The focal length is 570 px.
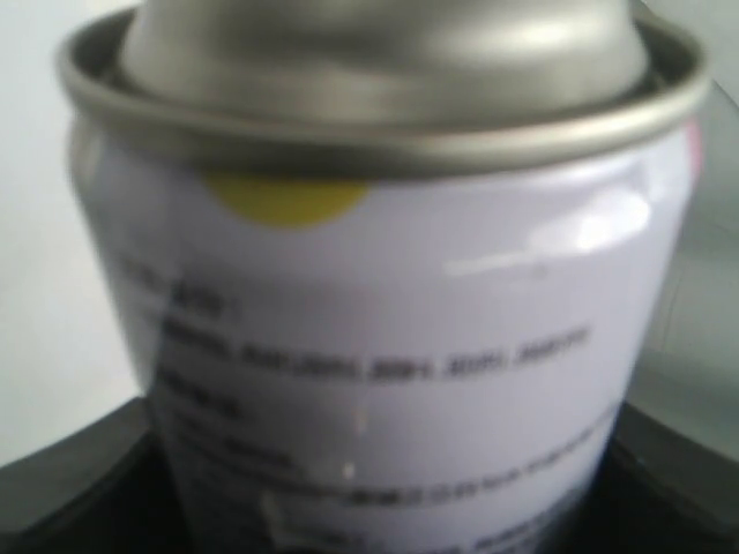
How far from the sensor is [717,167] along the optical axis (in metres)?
0.639

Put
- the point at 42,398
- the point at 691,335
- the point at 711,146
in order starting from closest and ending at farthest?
the point at 42,398 < the point at 711,146 < the point at 691,335

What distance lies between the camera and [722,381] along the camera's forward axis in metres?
0.766

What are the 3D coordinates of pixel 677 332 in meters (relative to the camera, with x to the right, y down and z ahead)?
(0.412, 0.106, 0.766)

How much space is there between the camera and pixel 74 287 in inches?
8.56

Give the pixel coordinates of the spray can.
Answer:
[381, 300]

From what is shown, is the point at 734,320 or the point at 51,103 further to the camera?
the point at 734,320

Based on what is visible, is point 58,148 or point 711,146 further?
point 711,146

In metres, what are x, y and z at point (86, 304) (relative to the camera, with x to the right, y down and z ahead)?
(-0.108, 0.019, 0.219)

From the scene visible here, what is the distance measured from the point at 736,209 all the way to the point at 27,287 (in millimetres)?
704

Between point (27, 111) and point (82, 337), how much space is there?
0.285 feet

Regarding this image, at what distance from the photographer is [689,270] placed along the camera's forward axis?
2.353ft

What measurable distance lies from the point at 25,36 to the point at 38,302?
0.333 feet

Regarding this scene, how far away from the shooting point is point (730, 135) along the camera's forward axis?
0.615 metres

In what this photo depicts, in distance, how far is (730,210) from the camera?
2.155 ft

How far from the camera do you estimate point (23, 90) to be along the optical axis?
0.705ft

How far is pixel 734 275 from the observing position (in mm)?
691

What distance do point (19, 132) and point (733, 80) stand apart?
0.638 m
